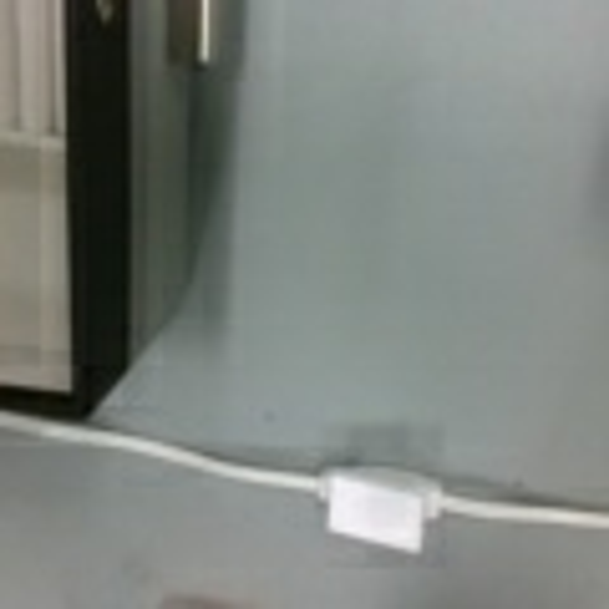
small white connector position in the image:
(373, 510)
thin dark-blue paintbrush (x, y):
no thin dark-blue paintbrush visible
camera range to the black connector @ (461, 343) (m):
not visible
